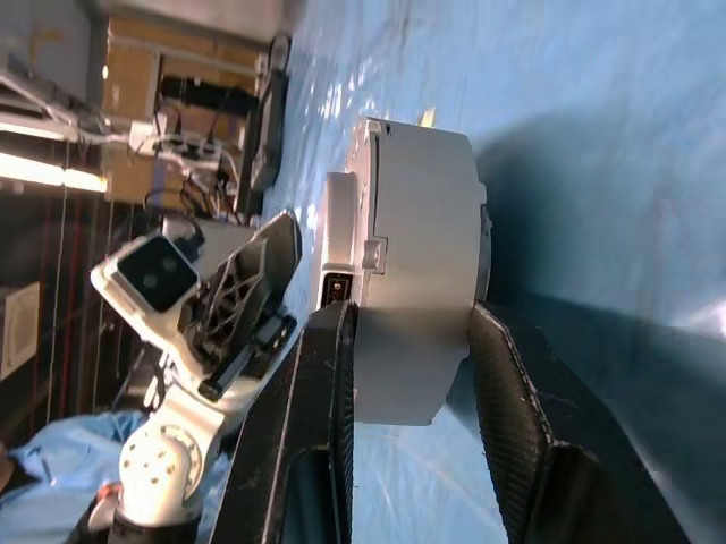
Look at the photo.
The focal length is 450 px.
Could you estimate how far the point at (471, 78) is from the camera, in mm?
About 168 millimeters
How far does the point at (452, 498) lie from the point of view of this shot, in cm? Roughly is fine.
About 15 centimeters
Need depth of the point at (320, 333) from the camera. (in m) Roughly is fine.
About 0.08 meters
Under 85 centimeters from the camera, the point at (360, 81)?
Yes
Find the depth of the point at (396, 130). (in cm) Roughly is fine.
About 11 centimeters
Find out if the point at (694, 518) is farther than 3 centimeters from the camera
Yes
